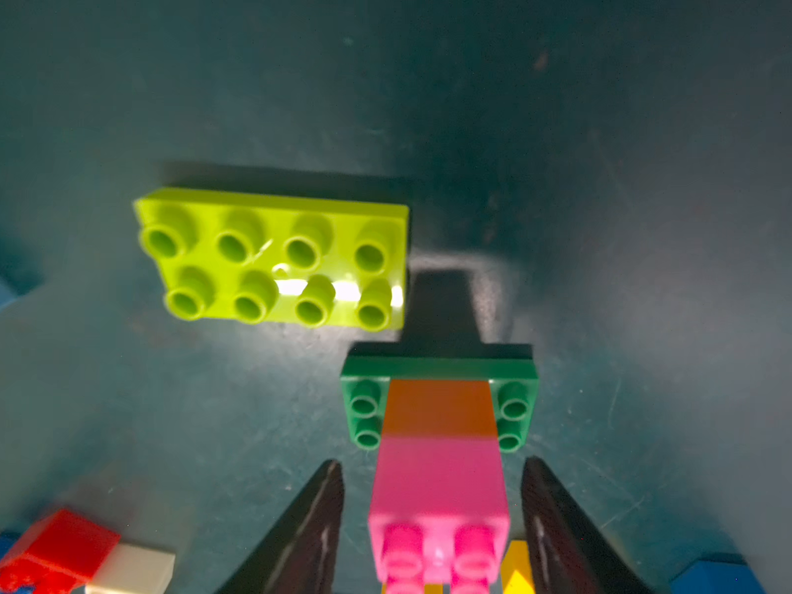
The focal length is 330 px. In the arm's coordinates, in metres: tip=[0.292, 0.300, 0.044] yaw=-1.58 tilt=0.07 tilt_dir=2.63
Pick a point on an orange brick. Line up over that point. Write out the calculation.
Orange brick: pixel (440, 406)
Going straight down, the gripper lands at: (425, 482)
Gap right in the picture ~ 0.004 m
Gap up in the picture ~ 0.017 m
Picture right, in the arm's axes = (cos(yaw), sin(yaw)) = (cos(-1.58), sin(-1.58)) = (-0.009, -1.000)
Picture up, in the arm's axes = (-sin(yaw), cos(yaw)) = (1.000, -0.009)
Move = gap right * picture right + gap up * picture up = 0.004 * (-0.009, -1.000) + 0.017 * (1.000, -0.009) = (0.017, -0.004) m
Goal = tip + move = (0.292, 0.300) + (0.017, -0.004) = (0.309, 0.296) m
Length of the move = sqrt(0.017**2 + (-0.004)**2) = 0.017 m
Lined up already (within 0.02 m)? 0.017 < 0.02, so yes
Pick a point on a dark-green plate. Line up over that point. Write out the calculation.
Dark-green plate: pixel (363, 406)
Going straight down, the gripper lands at: (425, 482)
Gap right in the picture ~ -0.021 m
Gap up in the picture ~ 0.007 m
Picture right, in the arm's axes = (cos(yaw), sin(yaw)) = (cos(-1.58), sin(-1.58)) = (-0.009, -1.000)
Picture up, in the arm's axes = (-sin(yaw), cos(yaw)) = (1.000, -0.009)
Move = gap right * picture right + gap up * picture up = -0.021 * (-0.009, -1.000) + 0.007 * (1.000, -0.009) = (0.007, 0.021) m
Goal = tip + move = (0.292, 0.300) + (0.007, 0.021) = (0.299, 0.321) m
Length of the move = sqrt(0.007**2 + 0.021**2) = 0.022 m
Lined up already (within 0.02 m)? 0.022 >= 0.02, so no
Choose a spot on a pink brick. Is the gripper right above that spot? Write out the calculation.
Pink brick: pixel (438, 494)
Going straight down, the gripper lands at: (425, 482)
Gap right in the picture ~ 0.004 m
Gap up in the picture ~ 0.015 m (measured in the arm's xy plane; from this camera angle, the point appears below the landing spot)
Picture right, in the arm's axes = (cos(yaw), sin(yaw)) = (cos(-1.58), sin(-1.58)) = (-0.009, -1.000)
Picture up, in the arm's axes = (-sin(yaw), cos(yaw)) = (1.000, -0.009)
Move = gap right * picture right + gap up * picture up = 0.004 * (-0.009, -1.000) + 0.015 * (1.000, -0.009) = (0.015, -0.004) m
Goal = tip + move = (0.292, 0.300) + (0.015, -0.004) = (0.307, 0.296) m
Length of the move = sqrt(0.015**2 + (-0.004)**2) = 0.016 m
Lined up (within 0.02 m)? 0.016 < 0.02, so yes
